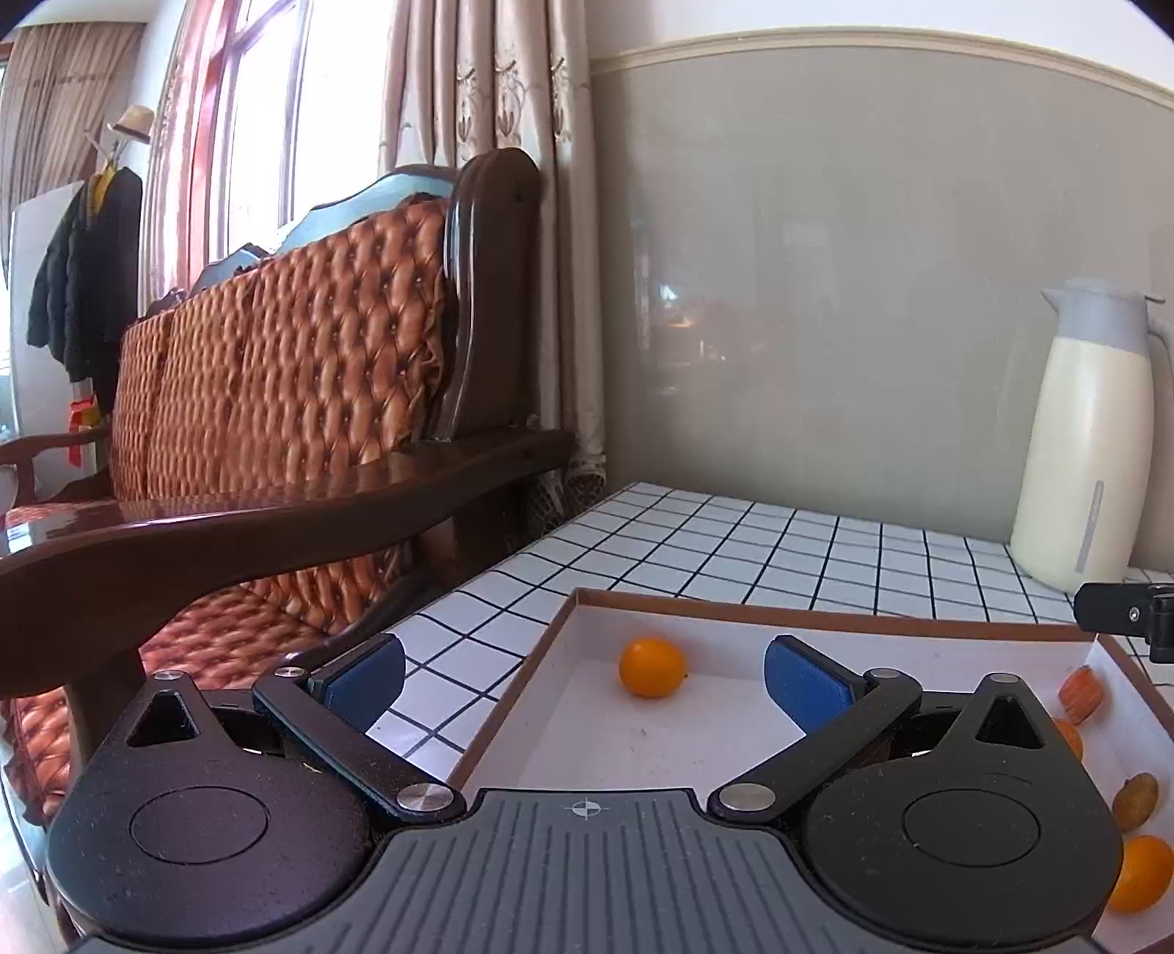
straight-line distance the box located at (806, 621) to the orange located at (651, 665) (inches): 3.3
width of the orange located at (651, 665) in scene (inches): 1.4
